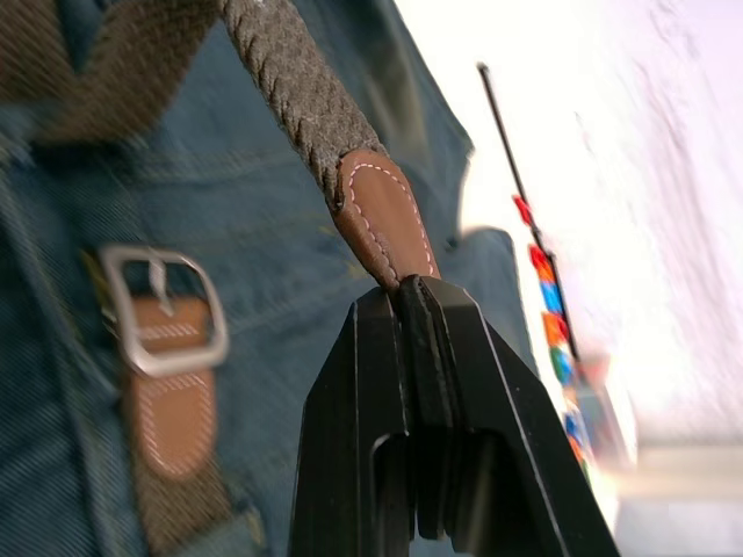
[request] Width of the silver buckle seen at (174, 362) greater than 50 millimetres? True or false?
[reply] False.
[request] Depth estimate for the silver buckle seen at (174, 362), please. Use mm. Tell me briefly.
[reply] 156 millimetres or so.
